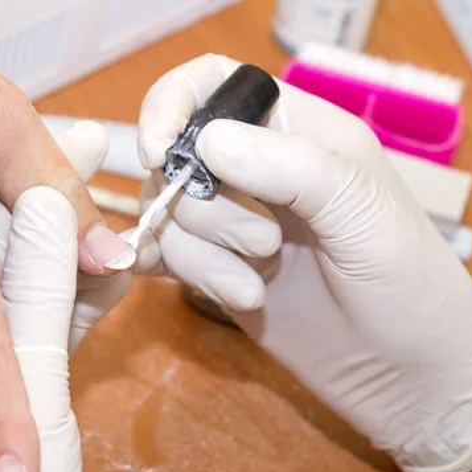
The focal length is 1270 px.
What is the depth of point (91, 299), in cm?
31.0
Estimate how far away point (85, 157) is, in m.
0.307
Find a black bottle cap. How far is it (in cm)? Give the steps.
Pixel: (221, 105)
Edges: (171, 180), (263, 70)
Span in pixels = √((263 − 171)² + (180 − 70)²) = 143 px
Real span ≈ 3.5 cm
Distance = focal length × real span ÷ span in pixels = 1270 × 3.5 ÷ 143 = 31.1 cm
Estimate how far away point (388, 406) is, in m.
0.334
